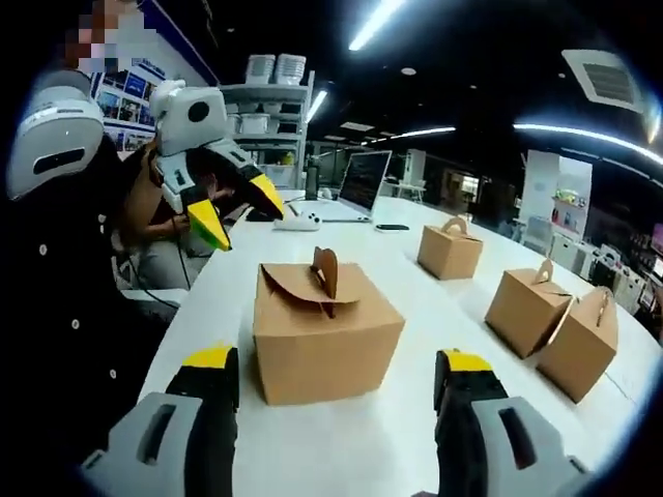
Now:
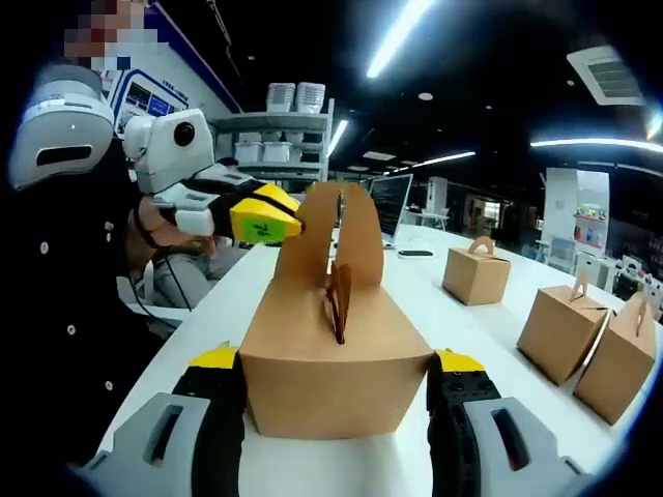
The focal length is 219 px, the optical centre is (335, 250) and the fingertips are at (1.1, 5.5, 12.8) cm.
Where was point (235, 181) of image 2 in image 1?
[239, 163]
